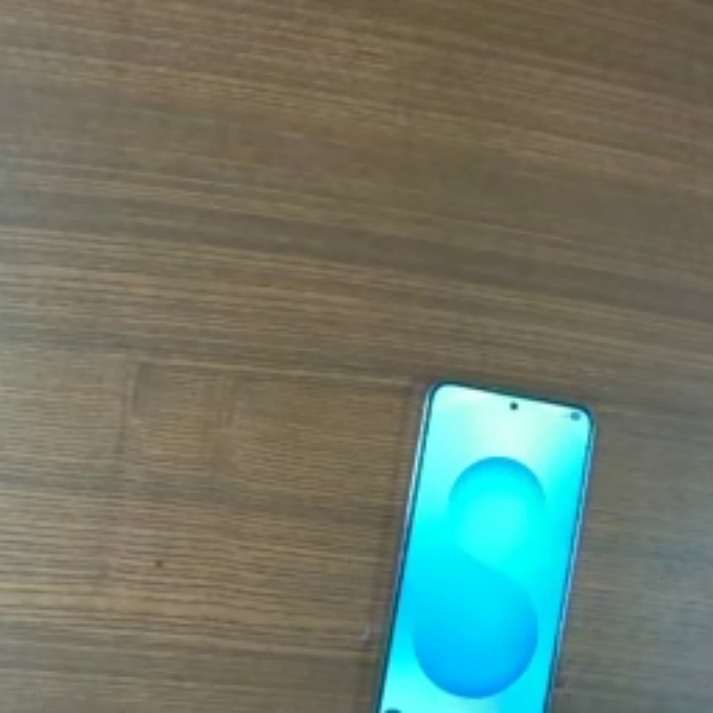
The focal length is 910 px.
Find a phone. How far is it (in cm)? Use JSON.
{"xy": [505, 452], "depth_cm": 35.6}
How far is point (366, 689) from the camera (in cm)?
35.5
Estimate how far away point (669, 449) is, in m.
0.378
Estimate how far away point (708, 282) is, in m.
0.381
